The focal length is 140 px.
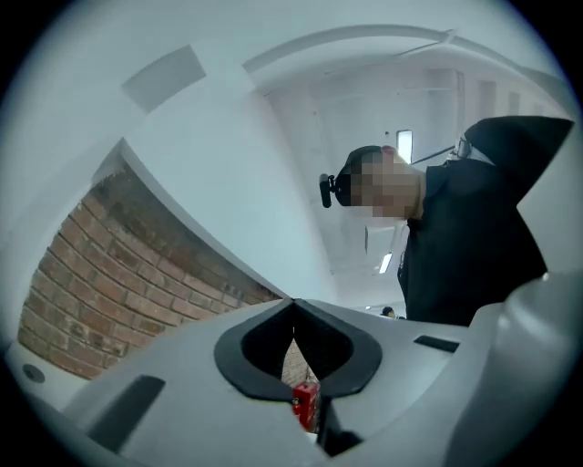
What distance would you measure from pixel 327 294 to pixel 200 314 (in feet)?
8.74

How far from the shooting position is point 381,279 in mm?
4079

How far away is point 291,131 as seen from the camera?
1624 millimetres

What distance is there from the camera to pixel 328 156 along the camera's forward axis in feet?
6.00

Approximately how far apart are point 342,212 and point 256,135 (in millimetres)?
2005

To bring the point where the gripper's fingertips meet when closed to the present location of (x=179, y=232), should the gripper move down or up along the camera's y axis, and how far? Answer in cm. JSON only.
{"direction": "up", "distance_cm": 4.1}

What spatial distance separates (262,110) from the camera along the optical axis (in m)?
1.14

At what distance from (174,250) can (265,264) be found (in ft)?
1.64

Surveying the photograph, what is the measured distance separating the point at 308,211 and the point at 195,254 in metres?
1.85

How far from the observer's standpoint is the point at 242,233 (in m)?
0.68

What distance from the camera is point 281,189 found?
4.218 feet

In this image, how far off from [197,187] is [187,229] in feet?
0.68

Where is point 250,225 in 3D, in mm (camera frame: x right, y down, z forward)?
(-232, -20, 744)

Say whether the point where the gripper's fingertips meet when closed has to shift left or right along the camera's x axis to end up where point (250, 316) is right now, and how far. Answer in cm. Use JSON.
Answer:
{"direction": "left", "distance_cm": 3.4}

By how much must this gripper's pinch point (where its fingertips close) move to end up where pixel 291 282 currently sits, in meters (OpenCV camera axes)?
(-0.014, 0.396, 1.010)

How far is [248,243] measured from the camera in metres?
0.71

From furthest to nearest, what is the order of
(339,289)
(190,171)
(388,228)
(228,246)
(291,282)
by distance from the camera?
(339,289), (388,228), (291,282), (228,246), (190,171)

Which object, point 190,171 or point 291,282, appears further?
point 291,282

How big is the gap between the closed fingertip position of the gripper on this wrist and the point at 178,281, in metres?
0.60

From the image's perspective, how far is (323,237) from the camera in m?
3.01

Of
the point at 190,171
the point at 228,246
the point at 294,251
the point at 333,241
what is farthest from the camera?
the point at 333,241

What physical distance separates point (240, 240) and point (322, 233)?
7.973ft

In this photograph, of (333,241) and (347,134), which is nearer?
(347,134)

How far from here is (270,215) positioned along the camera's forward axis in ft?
3.23

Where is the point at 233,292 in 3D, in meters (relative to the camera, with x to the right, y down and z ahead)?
(-0.334, 0.363, 0.715)

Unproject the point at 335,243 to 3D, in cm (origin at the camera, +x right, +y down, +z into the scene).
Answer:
(102.5, 34.2, 311.0)

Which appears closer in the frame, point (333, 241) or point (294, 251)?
point (294, 251)
